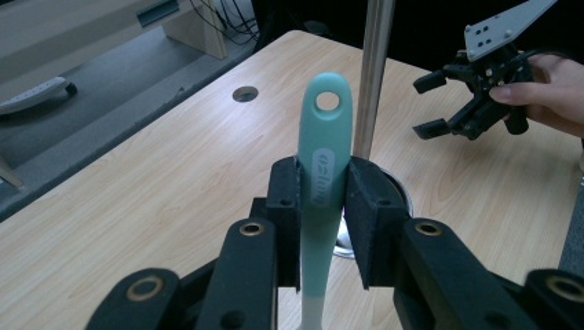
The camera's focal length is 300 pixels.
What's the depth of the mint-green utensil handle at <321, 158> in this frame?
10.0 cm

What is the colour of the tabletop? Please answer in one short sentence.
The tabletop is light brown.

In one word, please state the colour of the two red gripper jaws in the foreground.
Black

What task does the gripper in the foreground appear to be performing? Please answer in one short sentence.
The gripper appears to be grasping a utensil by its handle.

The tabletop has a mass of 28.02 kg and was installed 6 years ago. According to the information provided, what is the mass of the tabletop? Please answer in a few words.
28.02 kg

